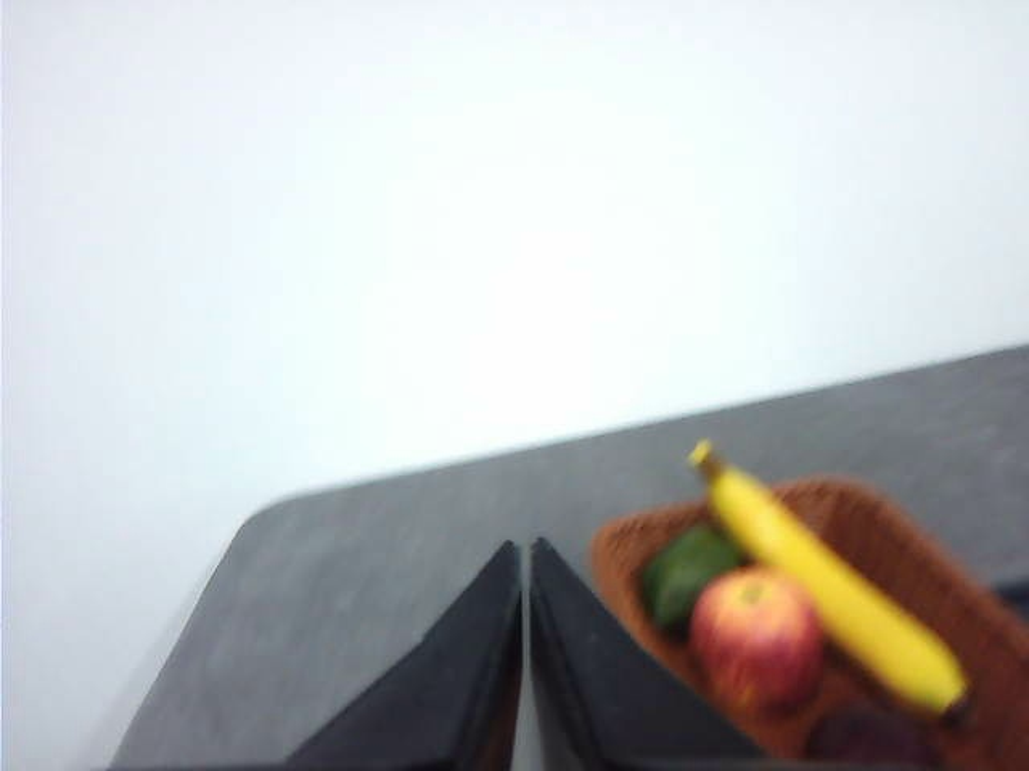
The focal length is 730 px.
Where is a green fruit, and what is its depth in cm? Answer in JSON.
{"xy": [692, 569], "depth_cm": 44.1}
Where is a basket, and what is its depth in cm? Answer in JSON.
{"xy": [965, 603], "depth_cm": 38.2}
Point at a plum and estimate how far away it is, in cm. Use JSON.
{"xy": [877, 741], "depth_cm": 29.8}
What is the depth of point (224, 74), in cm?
61.6
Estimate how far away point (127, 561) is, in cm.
77.0
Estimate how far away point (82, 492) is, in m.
0.74
